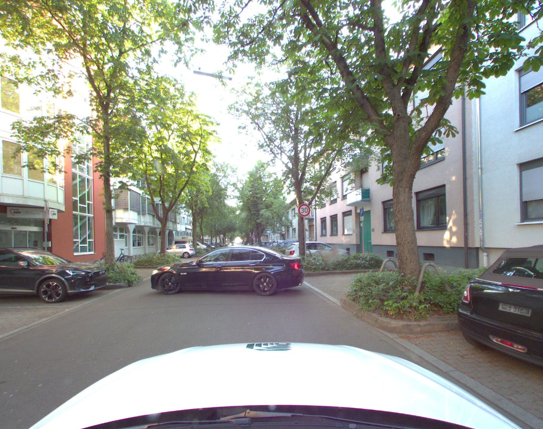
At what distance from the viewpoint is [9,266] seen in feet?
24.0

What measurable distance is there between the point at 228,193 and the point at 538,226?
1167 inches

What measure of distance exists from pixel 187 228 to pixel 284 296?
53.1m

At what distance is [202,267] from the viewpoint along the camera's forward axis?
7.85 meters

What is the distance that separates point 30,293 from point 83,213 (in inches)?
674

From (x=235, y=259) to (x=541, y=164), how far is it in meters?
9.61

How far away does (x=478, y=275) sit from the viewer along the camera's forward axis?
3622 mm

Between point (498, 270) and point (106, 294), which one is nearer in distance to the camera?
point (498, 270)

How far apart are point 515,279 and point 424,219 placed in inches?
478

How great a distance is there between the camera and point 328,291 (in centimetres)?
798

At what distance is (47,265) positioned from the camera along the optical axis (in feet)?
24.7

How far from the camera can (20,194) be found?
1239 cm

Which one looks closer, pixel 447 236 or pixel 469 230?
pixel 469 230

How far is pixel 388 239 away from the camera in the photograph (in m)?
16.4

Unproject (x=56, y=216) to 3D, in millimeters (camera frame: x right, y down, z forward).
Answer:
(-11411, 143, 14159)

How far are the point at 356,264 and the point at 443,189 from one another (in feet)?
16.3

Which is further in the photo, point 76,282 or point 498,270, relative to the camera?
point 76,282

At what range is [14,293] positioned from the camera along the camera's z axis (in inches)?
281

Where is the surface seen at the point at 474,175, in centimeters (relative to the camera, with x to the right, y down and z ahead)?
(769, -143, 1071)

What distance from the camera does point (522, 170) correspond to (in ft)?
29.8

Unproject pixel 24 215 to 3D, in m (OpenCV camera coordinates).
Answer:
(-12.17, 0.06, 13.12)

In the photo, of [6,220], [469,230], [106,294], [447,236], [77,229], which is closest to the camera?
[106,294]

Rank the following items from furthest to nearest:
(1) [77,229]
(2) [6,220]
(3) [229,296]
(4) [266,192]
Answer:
(4) [266,192], (1) [77,229], (2) [6,220], (3) [229,296]
